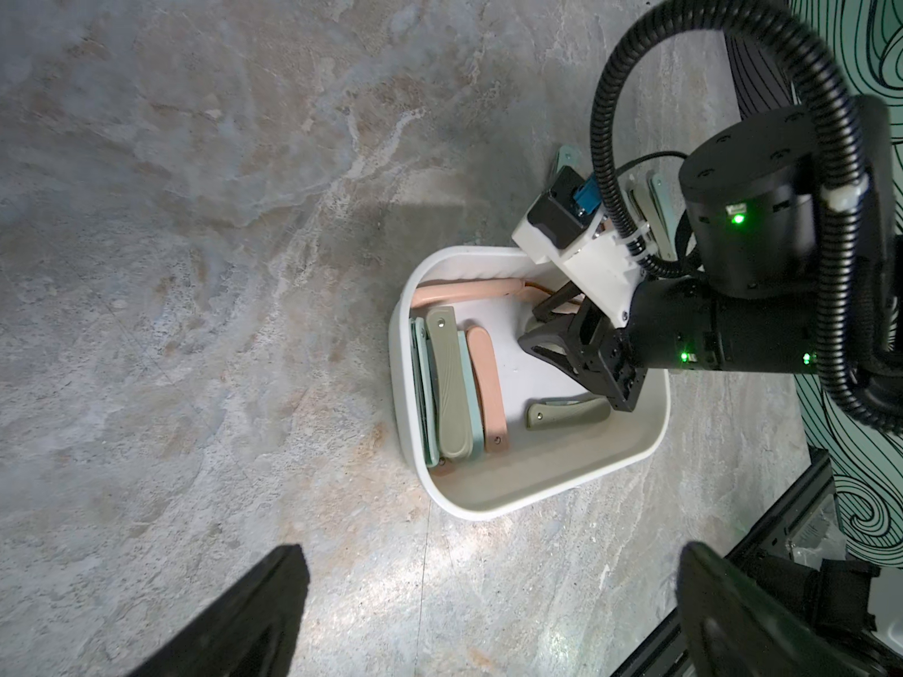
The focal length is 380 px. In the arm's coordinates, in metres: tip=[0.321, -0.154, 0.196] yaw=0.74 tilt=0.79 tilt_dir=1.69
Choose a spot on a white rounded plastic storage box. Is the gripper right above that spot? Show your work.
White rounded plastic storage box: pixel (548, 461)
Going straight down, the gripper lands at: (346, 463)
Offset right in the image ~ 0.151 m
Offset up in the image ~ -0.007 m
Image right, in the arm's axes = (cos(yaw), sin(yaw)) = (cos(0.74), sin(0.74)) = (0.738, 0.674)
Image up, in the arm's axes = (-sin(yaw), cos(yaw)) = (-0.674, 0.738)
Move = offset right * image right + offset up * image up = 0.151 * (0.738, 0.674) + (-0.007) * (-0.674, 0.738) = (0.116, 0.097) m
Goal = tip + move = (0.321, -0.154) + (0.116, 0.097) = (0.437, -0.057) m
Length of the move = sqrt(0.116**2 + 0.097**2) = 0.151 m
Lined up (within 0.02 m)? 0.151 >= 0.02, so no
